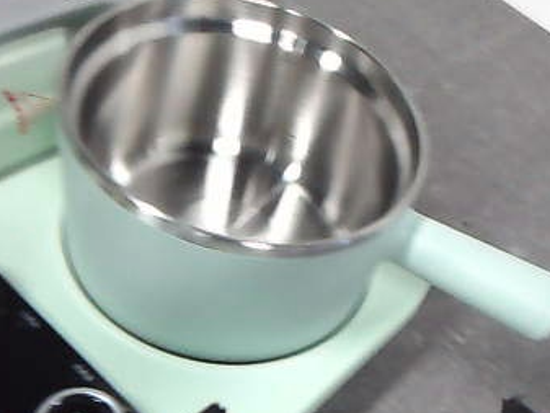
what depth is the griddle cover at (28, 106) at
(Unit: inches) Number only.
14.6
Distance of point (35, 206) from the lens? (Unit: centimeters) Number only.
37.1
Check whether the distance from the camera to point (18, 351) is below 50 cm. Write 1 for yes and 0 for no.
1
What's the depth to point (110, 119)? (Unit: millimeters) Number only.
341
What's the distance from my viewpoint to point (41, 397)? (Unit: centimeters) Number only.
30.5
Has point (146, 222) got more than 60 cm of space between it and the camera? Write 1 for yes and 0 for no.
0
